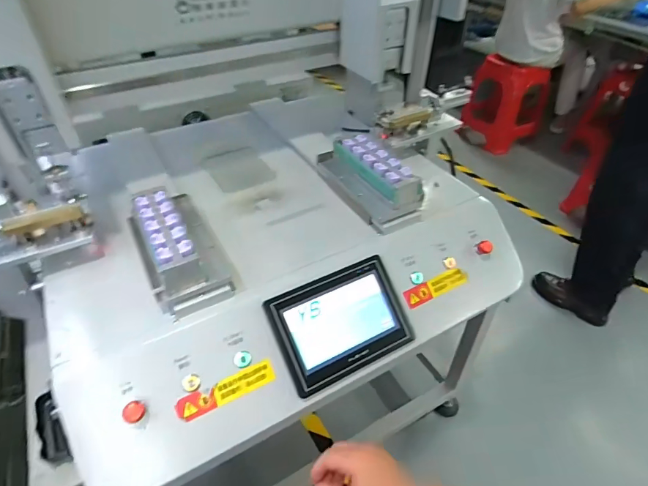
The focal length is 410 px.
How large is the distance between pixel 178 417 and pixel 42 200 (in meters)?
0.356

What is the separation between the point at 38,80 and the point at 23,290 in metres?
0.309

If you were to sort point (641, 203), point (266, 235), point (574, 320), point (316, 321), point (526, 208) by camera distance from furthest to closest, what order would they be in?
point (526, 208) → point (574, 320) → point (641, 203) → point (316, 321) → point (266, 235)

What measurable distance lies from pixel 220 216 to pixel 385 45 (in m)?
0.405

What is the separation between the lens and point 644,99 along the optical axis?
112.7 centimetres

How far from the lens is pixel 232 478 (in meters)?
1.037

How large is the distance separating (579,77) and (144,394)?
2.682 metres

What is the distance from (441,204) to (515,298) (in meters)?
1.249

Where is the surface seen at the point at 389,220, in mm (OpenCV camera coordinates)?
(106, -36, 662)

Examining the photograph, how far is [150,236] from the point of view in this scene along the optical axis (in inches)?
21.46

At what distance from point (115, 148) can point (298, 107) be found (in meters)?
0.443

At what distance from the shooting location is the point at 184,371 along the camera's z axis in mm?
523

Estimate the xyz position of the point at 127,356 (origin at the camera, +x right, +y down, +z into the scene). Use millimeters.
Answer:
(-248, 143, 515)

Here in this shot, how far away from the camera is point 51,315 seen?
551 mm

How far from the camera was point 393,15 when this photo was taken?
656 millimetres

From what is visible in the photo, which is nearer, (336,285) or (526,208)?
(336,285)

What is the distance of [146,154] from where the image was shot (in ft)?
2.779

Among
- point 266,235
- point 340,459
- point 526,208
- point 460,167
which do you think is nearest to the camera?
point 340,459

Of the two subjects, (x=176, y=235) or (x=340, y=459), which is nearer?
(x=340, y=459)

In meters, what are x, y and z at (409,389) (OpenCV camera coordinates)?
(0.250, 0.428, 1.191)

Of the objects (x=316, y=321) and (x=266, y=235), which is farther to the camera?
(x=316, y=321)

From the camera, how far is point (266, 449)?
101.8cm

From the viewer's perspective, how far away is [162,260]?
520 mm
